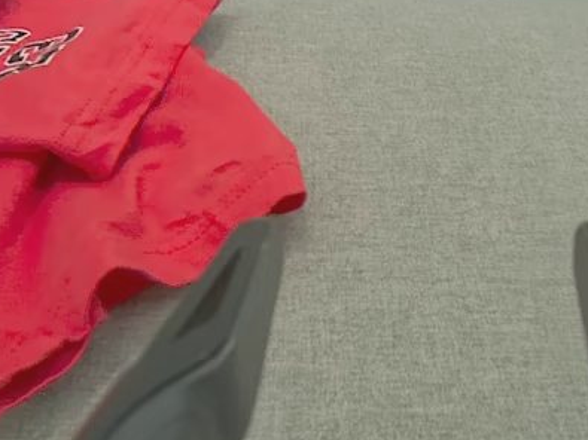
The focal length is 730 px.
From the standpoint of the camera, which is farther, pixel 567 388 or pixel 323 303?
pixel 323 303

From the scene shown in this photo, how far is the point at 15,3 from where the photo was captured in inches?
13.12

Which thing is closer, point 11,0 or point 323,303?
point 323,303

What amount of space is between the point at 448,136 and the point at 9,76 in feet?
0.538

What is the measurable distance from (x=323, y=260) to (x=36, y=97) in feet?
0.357

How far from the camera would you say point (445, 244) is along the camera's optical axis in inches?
9.43

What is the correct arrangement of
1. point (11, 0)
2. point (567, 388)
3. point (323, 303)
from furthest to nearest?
1. point (11, 0)
2. point (323, 303)
3. point (567, 388)

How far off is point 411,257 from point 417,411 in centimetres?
5.7

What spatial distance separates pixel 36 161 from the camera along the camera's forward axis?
239 mm

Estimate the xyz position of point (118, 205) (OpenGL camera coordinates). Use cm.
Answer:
(-5.0, 0.4, -22.2)

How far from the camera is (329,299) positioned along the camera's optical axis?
222 millimetres

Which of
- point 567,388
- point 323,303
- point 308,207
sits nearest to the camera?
point 567,388

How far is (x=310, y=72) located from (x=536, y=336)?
16.5cm

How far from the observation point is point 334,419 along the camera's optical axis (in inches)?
7.61

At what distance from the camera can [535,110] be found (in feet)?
1.003

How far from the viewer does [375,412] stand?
194 mm

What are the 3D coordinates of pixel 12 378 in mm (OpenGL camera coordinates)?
(-66, -38, -186)

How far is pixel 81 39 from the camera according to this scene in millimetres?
284

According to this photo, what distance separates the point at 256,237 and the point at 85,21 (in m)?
0.234

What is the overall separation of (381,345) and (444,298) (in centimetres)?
2.8

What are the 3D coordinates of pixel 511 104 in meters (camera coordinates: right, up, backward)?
(0.096, 0.051, -0.307)

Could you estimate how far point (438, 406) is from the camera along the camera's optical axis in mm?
195

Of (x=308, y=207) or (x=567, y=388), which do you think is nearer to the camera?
(x=567, y=388)
